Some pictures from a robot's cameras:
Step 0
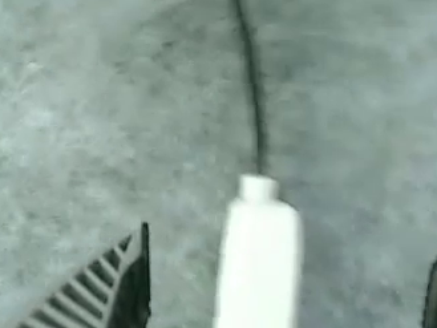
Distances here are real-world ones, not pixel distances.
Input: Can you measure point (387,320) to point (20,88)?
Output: 5.1 in
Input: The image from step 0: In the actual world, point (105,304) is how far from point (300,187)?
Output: 3.8 in
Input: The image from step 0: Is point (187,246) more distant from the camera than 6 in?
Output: yes
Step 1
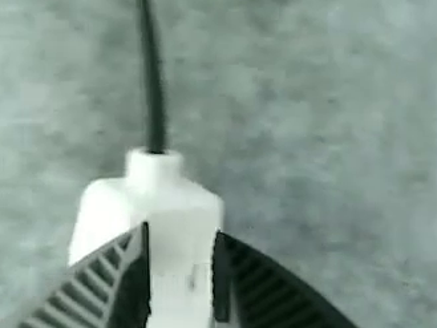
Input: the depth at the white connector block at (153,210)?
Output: 4.9 in
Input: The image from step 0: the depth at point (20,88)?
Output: 6.9 in
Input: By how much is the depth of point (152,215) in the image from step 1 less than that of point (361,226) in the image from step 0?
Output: 2.3 in
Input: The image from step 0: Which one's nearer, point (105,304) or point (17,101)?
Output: point (105,304)
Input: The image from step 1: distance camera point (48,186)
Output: 5.4 in
